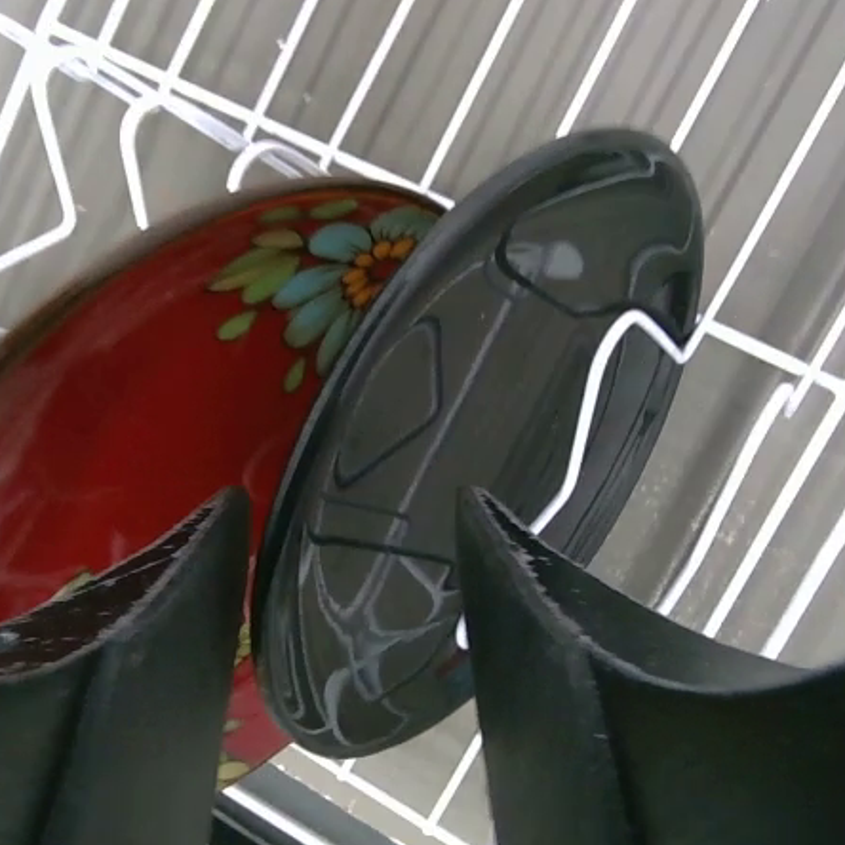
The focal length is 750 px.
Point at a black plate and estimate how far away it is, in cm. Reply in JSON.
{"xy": [453, 393], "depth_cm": 12.8}
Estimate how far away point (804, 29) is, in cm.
22.0
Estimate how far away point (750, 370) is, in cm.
22.6
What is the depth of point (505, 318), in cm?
12.9
